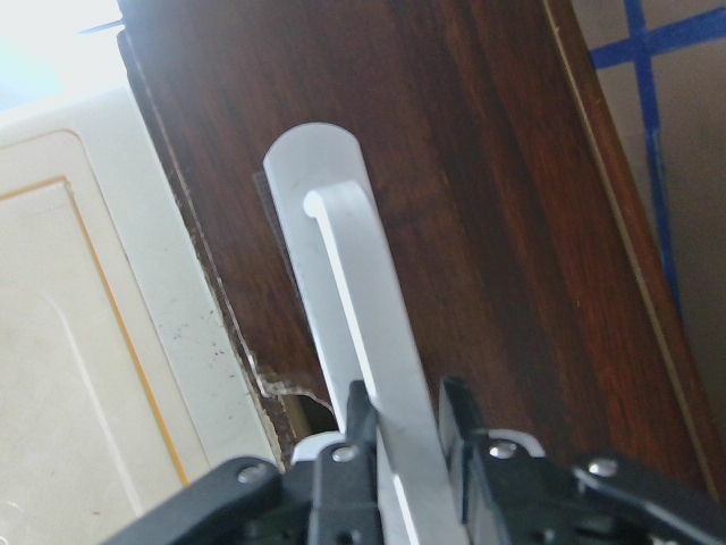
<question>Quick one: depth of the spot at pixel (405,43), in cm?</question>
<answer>23.3</answer>
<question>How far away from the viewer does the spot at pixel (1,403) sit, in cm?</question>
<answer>21.1</answer>
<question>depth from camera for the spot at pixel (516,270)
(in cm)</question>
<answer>24.0</answer>
